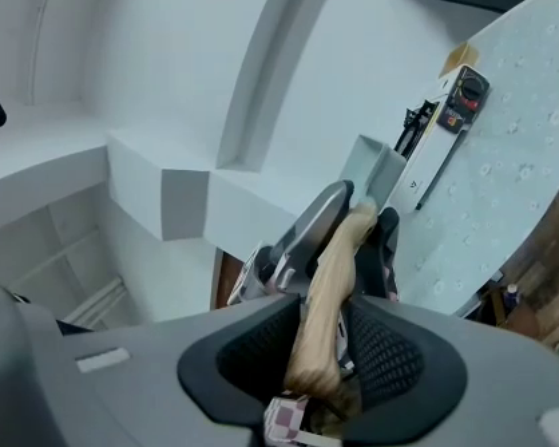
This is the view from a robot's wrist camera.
Operator: In the actual world, pixel x=385, y=36 is how far from pixel x=448, y=249 in centimetres? Roughly is fine.
Robot: 80
Operator: How far from pixel x=265, y=196 is pixel x=268, y=36 in centimetres? Roughly is fine.
Robot: 67
Operator: Pixel x=448, y=249 or pixel x=355, y=91: which one is farther away from the camera?
Robot: pixel x=355, y=91
Operator: Looking at this photo, is pixel x=151, y=230 farther from the camera than pixel x=385, y=36? (Y/N)
Robot: Y
Operator: how much behind pixel x=470, y=202 is pixel x=268, y=36
Answer in centimetres. Roughly is fine.
Robot: 41
Operator: Pixel x=355, y=91 to pixel x=151, y=230, how far in centimetres? Roughly is fine.
Robot: 116
Operator: distance from camera to pixel x=265, y=196 in centimetres? Roughly is fine.
Robot: 84
